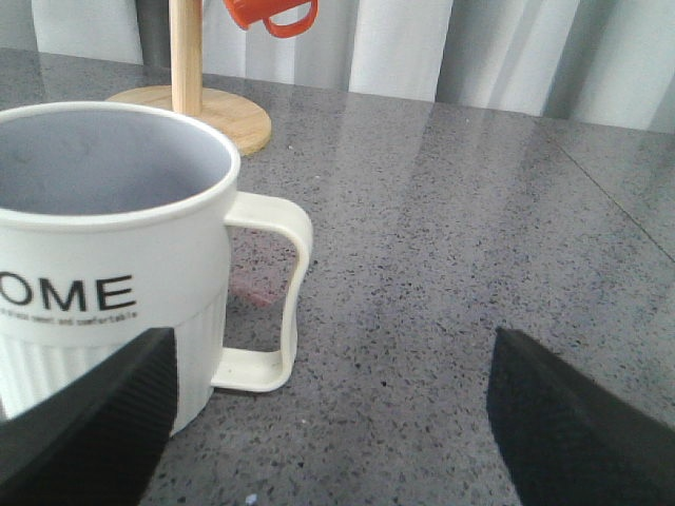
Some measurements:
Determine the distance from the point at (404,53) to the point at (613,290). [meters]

approx. 0.327 metres

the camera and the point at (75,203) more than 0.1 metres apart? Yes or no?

yes

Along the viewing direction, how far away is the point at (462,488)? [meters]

approx. 0.185 metres

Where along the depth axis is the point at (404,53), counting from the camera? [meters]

approx. 0.530 metres

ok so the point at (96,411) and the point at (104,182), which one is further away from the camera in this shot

the point at (104,182)

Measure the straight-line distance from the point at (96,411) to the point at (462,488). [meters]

approx. 0.147 metres

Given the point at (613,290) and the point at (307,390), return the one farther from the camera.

the point at (613,290)

